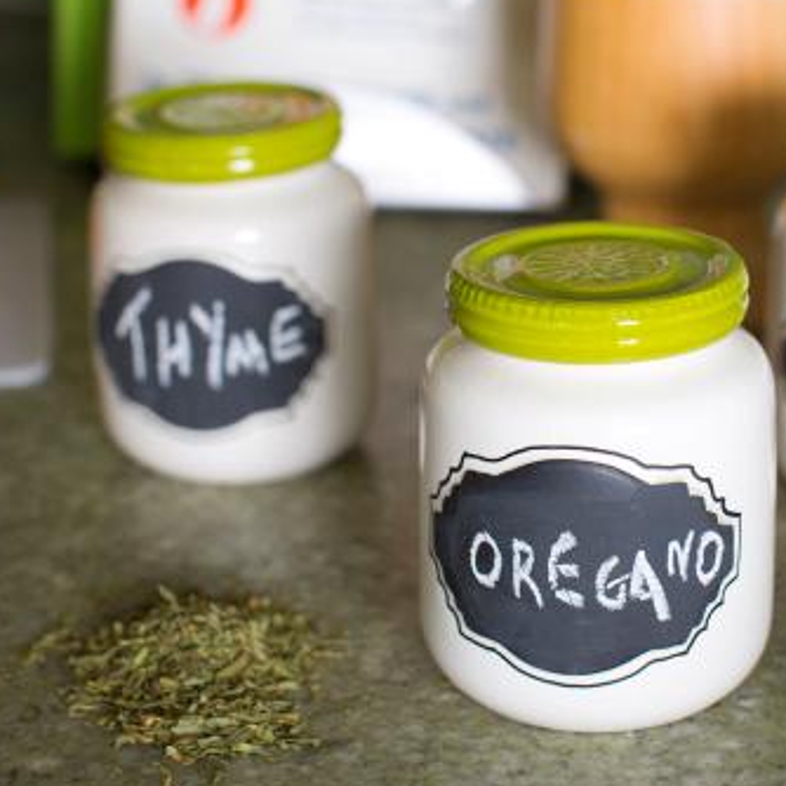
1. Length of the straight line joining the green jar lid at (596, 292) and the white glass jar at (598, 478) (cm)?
3.8
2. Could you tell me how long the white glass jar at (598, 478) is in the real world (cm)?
9.9
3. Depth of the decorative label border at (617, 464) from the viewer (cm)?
61.4
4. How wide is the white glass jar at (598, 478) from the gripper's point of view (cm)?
6.9
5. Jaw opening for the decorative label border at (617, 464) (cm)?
6.1
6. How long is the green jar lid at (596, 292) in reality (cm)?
5.9
